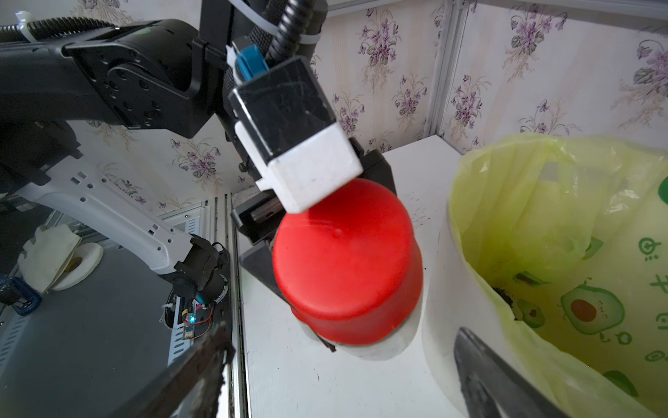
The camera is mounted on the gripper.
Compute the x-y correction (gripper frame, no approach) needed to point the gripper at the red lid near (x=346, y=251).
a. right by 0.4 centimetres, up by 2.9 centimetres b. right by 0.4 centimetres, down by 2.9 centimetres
a.
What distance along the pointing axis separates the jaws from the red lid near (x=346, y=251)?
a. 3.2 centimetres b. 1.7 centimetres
b.
